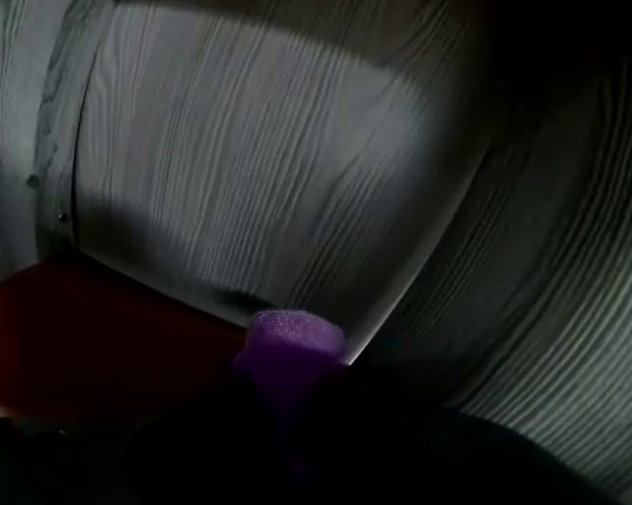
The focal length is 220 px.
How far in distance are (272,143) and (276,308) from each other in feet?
0.338

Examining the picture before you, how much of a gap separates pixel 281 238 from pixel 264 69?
0.303 ft

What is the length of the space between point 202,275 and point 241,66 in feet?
0.420

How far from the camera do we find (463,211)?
11.4 cm

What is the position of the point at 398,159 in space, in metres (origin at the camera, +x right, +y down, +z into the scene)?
(0.044, -0.049, 0.113)

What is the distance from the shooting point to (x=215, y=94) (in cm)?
9.8

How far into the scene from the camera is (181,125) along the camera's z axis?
0.102 m

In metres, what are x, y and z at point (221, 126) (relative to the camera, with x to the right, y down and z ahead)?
(-0.048, -0.068, 0.105)

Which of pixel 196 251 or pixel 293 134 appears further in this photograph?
pixel 196 251

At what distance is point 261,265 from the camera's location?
13.6cm

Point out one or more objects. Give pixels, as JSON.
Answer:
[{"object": "cloth", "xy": [290, 343]}]

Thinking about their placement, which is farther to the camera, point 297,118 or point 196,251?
point 196,251

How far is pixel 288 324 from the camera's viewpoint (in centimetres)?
9.2

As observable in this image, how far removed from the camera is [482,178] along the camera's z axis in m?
0.108

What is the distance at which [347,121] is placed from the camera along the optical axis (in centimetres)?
10.6

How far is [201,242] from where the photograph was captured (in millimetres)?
130

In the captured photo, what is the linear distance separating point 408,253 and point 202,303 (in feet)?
0.470
